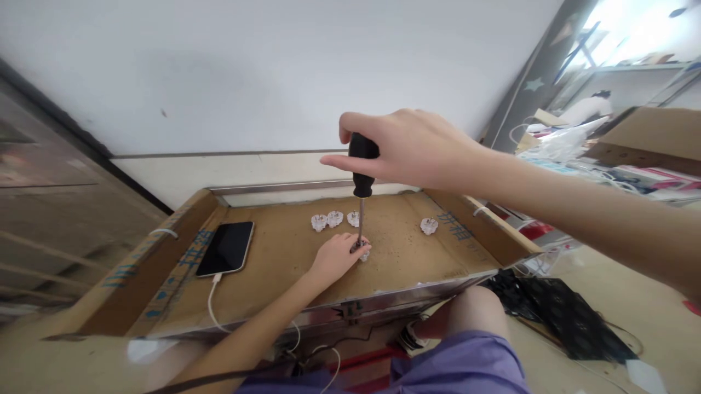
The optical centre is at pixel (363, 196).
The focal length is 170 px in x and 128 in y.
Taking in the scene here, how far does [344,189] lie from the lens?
0.565 metres

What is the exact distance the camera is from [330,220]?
0.433 meters

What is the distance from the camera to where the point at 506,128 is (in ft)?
1.353

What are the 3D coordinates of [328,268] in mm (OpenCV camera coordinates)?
(-56, 155, 281)

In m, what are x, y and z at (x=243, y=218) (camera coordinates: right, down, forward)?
(-0.303, 0.075, 0.443)

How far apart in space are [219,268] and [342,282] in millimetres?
336

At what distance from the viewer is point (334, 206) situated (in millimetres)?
503

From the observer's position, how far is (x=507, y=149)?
0.439 metres

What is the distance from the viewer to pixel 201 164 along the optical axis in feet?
1.411

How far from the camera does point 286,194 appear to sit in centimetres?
53.2

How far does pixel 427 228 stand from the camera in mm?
425

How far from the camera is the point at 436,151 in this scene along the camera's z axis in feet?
0.370

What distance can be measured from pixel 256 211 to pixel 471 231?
0.549 metres

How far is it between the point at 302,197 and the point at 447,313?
23.46 inches

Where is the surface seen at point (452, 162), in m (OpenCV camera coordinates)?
(0.057, -0.029, 0.111)

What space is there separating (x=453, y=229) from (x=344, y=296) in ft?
1.028
